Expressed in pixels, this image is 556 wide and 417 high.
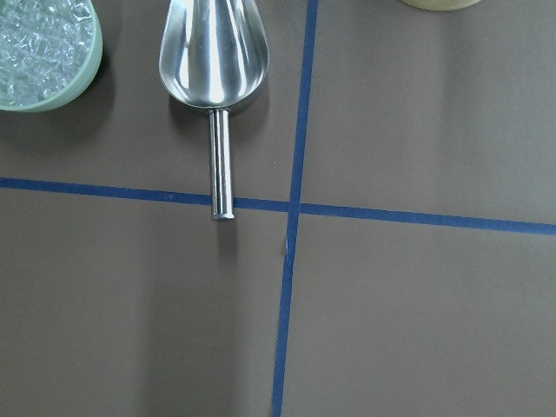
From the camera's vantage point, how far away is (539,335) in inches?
14.51

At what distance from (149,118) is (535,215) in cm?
37.7

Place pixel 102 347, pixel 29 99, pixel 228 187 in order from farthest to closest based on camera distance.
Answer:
pixel 102 347
pixel 29 99
pixel 228 187

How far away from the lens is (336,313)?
0.37 meters

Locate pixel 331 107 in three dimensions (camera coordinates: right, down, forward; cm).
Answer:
(5.0, -9.6, 38.6)

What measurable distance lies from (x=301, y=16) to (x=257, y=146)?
0.14 meters

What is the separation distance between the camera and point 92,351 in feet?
1.23

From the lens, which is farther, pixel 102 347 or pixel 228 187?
pixel 102 347

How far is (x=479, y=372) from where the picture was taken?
36.7 cm

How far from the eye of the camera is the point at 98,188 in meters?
0.39

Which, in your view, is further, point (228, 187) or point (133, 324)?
point (133, 324)

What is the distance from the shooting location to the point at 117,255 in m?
0.38

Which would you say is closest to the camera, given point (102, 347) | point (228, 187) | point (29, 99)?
point (228, 187)

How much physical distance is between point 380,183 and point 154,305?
242 mm

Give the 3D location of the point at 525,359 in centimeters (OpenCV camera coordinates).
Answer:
(22.6, 14.0, 36.7)

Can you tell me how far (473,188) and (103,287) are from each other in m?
0.36

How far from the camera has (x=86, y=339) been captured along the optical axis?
0.38 meters

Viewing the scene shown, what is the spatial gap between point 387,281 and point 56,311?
31.3 centimetres

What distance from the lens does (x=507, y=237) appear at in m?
0.38

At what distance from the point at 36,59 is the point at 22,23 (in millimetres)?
38

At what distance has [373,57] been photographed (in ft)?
1.27

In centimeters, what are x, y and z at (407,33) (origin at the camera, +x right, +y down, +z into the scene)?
(12.4, -16.9, 38.9)

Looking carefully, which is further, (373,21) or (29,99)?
(373,21)
